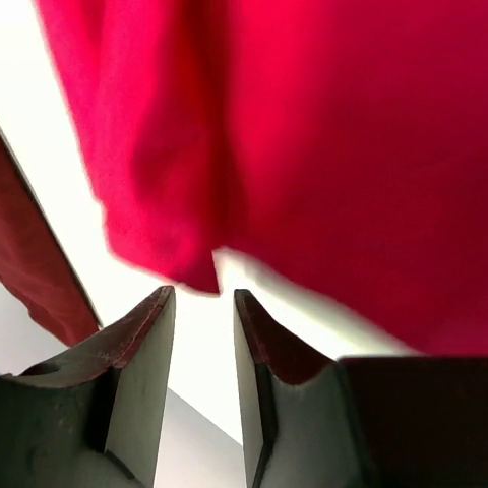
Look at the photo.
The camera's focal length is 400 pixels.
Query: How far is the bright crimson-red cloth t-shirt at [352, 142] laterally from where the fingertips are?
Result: Right: 3.5 centimetres
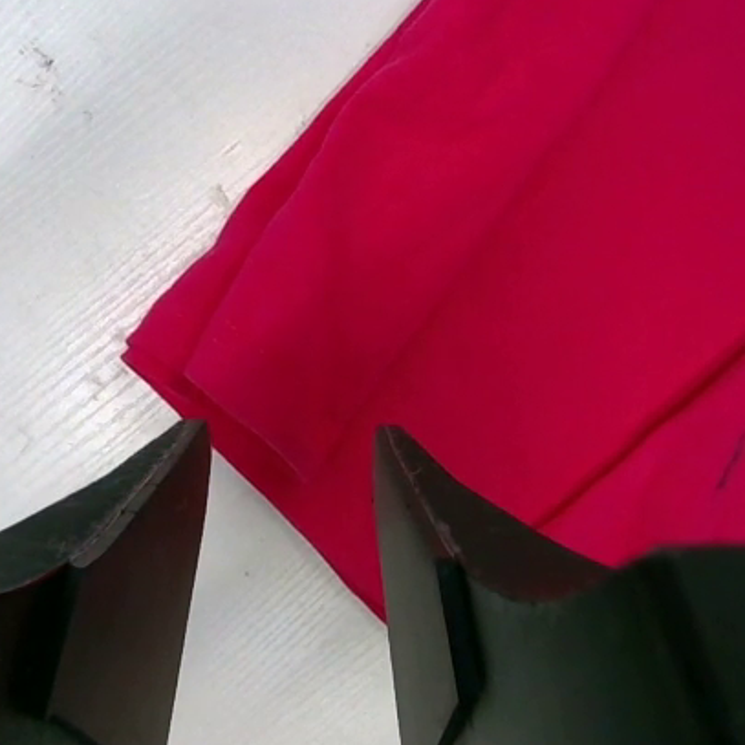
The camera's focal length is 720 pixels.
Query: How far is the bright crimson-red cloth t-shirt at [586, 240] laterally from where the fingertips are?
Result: Right: 9.6 centimetres
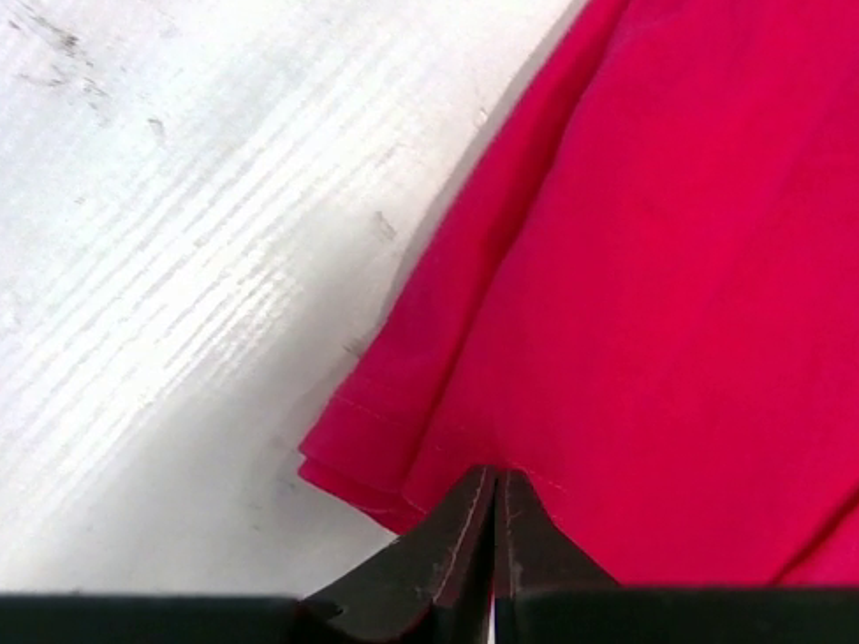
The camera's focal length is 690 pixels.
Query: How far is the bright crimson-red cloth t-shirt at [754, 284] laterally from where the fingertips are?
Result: Right: 6.8 centimetres
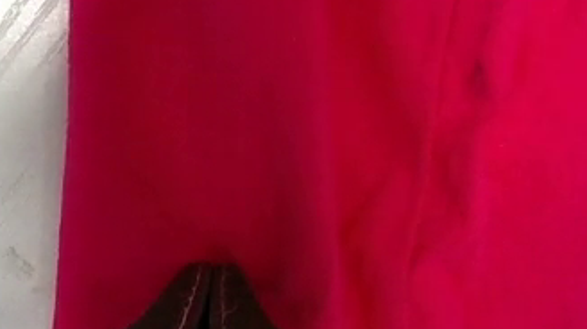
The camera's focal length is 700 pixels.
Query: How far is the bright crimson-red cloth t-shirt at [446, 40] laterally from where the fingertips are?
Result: Right: 4.7 centimetres
